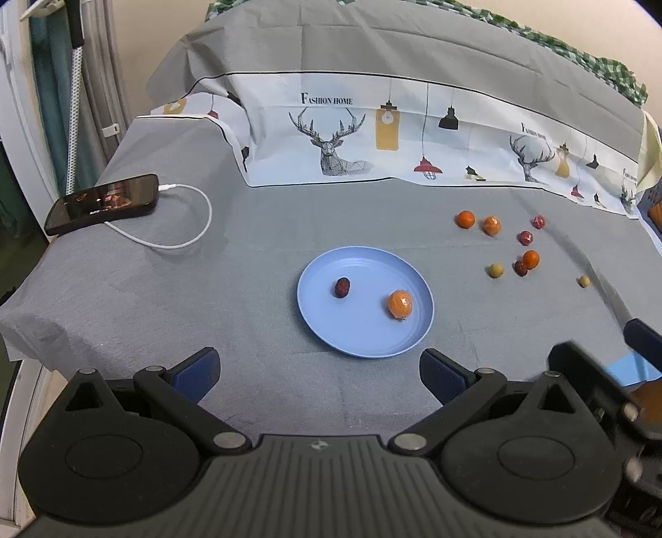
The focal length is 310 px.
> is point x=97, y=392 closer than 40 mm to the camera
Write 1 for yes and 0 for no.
0
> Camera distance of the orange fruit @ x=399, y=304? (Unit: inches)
I'd estimate 16.6 in.
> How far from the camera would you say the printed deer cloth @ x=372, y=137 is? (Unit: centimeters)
I'd say 71.2 cm.
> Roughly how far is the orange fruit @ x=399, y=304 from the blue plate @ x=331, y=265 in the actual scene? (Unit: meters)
Around 0.125 m, point to point.
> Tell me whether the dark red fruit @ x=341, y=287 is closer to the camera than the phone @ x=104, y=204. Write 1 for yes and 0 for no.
0
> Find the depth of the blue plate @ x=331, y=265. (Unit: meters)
0.480 m from the camera.
